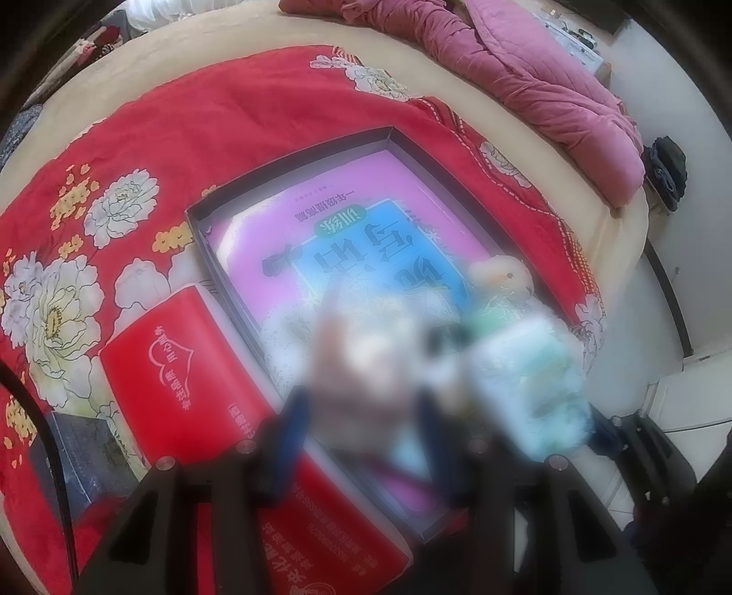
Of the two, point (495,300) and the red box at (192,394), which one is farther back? point (495,300)
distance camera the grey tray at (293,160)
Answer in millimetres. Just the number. 218
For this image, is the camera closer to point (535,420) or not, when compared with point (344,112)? yes
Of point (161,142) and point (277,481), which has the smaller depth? point (277,481)
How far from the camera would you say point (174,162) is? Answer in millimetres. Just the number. 228
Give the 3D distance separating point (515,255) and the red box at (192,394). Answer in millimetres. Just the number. 266
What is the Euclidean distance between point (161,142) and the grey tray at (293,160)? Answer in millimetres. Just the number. 209
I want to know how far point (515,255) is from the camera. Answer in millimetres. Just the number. 229
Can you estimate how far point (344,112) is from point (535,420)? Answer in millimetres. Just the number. 356
